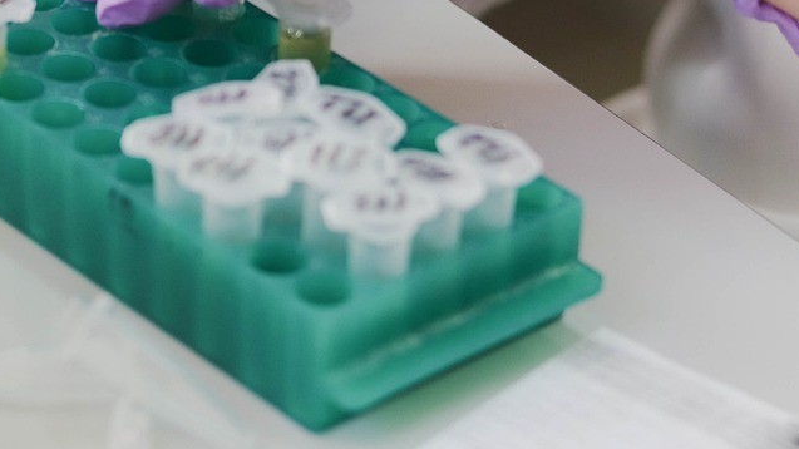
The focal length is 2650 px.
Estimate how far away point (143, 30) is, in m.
0.615
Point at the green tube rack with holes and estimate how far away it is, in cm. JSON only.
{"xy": [104, 188], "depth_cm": 56.0}
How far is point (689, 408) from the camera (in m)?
0.549
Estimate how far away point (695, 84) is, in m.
0.793
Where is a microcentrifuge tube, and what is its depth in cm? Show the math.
Position in the image: (493, 168)
Endpoints: (470, 127), (513, 220)
Apparent size = √((513 − 470)² + (220 − 127)²) = 102 px
Real size ≈ 2.1 cm
Depth = focal length × real size / apparent size = 2650 × 2.1 / 102 = 54.6 cm
